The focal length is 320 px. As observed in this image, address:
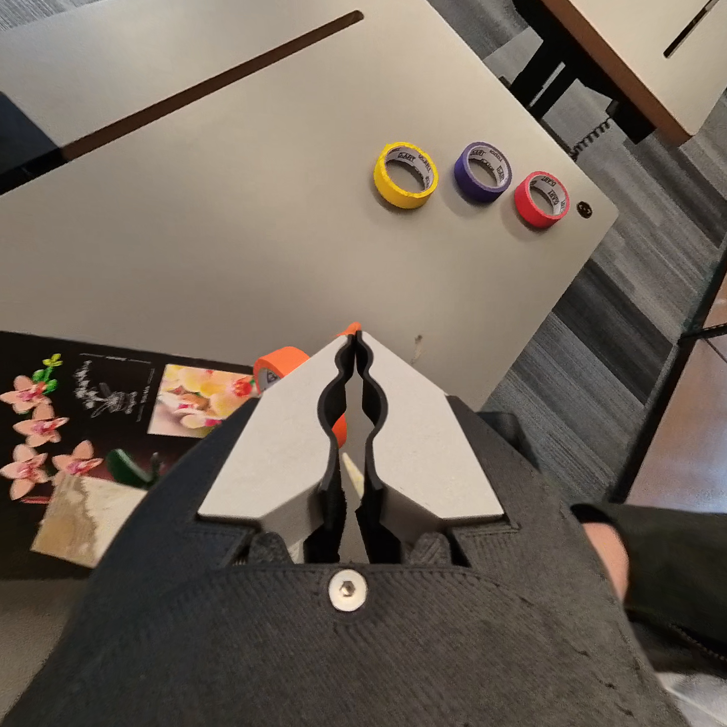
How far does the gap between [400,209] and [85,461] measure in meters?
0.490

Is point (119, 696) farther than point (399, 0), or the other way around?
point (399, 0)

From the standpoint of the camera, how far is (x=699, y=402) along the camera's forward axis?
161.7cm

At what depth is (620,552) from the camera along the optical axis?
26.6 centimetres

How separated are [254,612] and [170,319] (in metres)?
0.392

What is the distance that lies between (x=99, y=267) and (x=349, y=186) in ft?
1.119

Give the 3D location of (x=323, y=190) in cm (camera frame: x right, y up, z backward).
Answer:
(-5.8, 25.0, -46.8)

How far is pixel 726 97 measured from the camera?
102.12 inches

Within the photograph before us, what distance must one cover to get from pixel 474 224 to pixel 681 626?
0.524 meters

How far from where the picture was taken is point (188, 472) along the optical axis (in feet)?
0.239

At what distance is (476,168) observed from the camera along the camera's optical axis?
571mm

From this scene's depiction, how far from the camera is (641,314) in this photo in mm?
1763

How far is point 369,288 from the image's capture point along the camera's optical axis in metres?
0.456

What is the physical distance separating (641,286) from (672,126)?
1367 millimetres

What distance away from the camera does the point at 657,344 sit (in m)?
1.747

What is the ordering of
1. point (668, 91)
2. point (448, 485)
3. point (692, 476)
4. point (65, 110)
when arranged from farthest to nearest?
point (692, 476), point (668, 91), point (65, 110), point (448, 485)

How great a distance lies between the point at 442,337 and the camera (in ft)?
1.554

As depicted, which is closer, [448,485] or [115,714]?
[115,714]

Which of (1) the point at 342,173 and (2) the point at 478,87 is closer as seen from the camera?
(1) the point at 342,173

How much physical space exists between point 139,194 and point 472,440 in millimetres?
485

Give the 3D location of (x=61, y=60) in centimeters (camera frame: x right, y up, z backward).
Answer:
(-37.5, 37.6, -39.7)

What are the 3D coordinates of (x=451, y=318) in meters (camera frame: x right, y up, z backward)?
(0.131, 0.067, -0.486)

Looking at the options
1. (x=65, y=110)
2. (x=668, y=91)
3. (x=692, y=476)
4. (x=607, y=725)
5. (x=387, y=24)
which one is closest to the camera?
(x=607, y=725)
